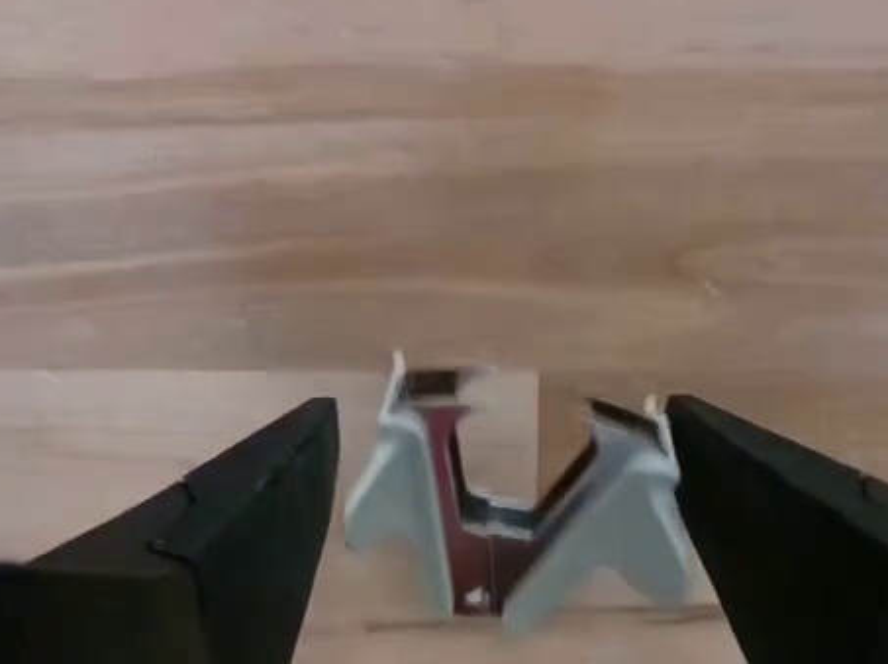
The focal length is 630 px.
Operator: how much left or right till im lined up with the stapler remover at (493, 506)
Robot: I'd say 0.2 cm left.
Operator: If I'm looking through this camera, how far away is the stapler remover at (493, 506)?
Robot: Depth: 12.1 cm.
